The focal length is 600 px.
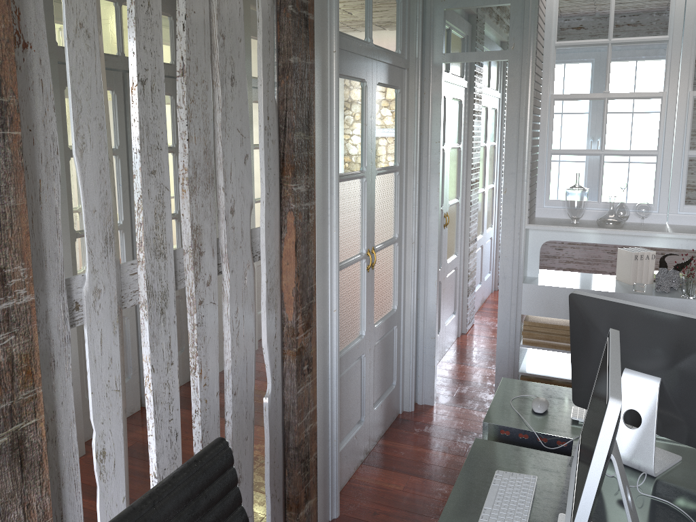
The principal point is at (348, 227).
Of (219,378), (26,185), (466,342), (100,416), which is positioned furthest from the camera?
(466,342)

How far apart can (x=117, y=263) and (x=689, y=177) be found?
125 inches

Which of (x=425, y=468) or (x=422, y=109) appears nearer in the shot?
(x=425, y=468)

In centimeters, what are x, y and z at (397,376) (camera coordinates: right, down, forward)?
(30, 90, 365)

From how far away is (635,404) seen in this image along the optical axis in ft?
5.91

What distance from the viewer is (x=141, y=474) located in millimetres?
3078

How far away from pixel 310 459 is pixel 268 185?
1169 mm

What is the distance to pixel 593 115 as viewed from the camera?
3572 millimetres

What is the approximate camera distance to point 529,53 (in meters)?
3.32

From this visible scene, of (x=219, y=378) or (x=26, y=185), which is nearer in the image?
(x=26, y=185)

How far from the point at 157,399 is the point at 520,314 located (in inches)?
96.1

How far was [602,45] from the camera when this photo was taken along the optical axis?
11.5ft

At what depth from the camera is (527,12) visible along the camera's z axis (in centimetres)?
328

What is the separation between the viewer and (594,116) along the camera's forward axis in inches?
141

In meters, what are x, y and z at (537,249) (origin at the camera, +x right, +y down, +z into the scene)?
(1.15, 0.14, 3.64)

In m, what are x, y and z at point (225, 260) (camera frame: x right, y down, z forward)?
(-0.39, 0.11, 1.92)

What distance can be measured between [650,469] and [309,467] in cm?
131

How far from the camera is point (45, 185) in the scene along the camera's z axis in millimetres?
1279

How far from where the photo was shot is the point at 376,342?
3.32m

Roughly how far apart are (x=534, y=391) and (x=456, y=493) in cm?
79

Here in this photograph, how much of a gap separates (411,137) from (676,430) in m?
2.14

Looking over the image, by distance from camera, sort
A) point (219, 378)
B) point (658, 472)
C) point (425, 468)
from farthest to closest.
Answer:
point (219, 378) → point (425, 468) → point (658, 472)

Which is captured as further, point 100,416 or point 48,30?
point 48,30
